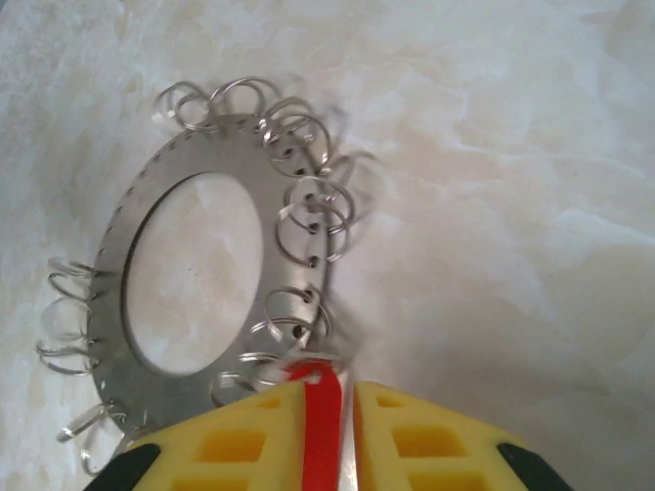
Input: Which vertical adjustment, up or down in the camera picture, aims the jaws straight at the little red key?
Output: Down.
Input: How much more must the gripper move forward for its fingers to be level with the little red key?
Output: Approximately 5 mm.
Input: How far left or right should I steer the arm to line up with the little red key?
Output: Left: 2 mm.
